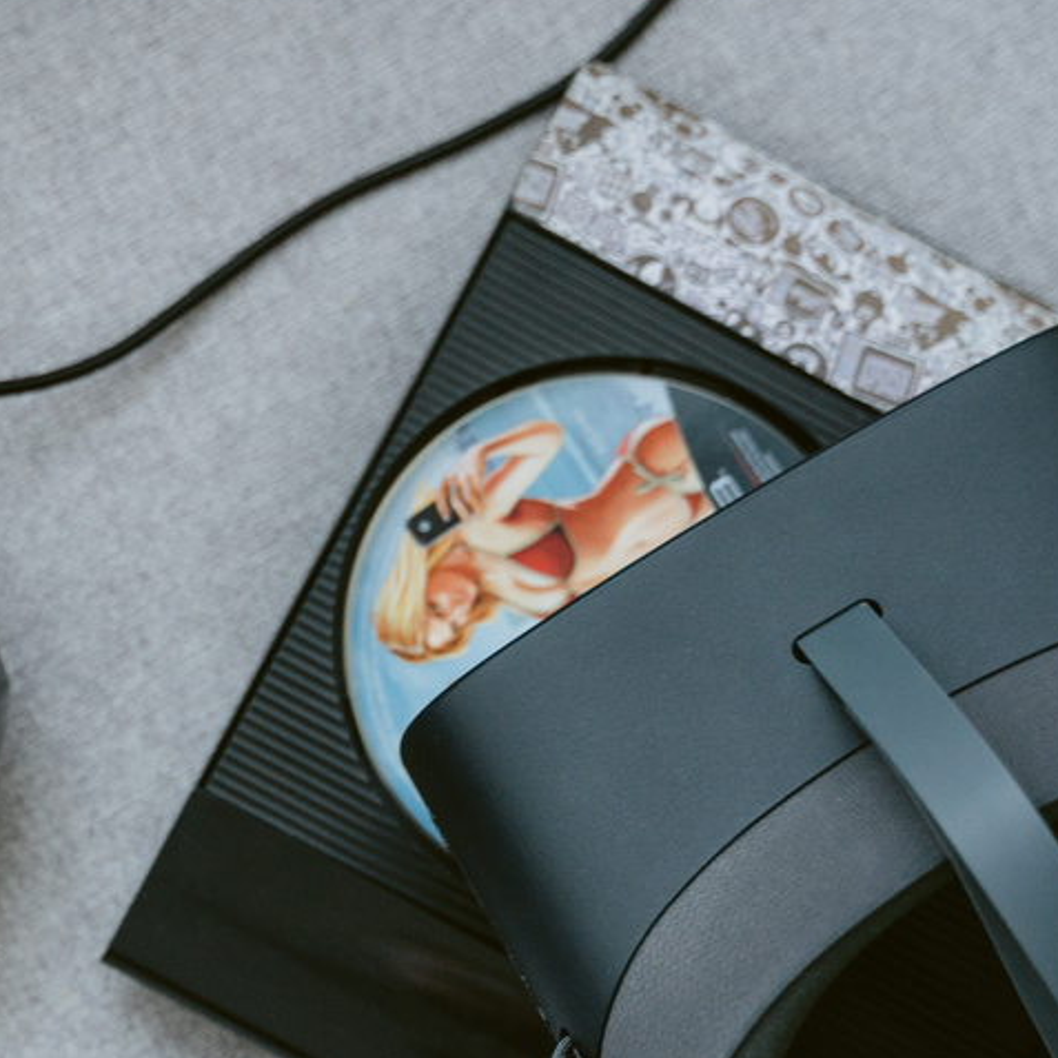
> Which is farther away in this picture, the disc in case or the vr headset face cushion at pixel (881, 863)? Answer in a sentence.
Of the disc in case and the vr headset face cushion at pixel (881, 863), the camera is farther from the disc in case.
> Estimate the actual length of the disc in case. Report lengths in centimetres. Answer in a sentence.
Measured end to end, the disc in case is approximately 11.6 cm.
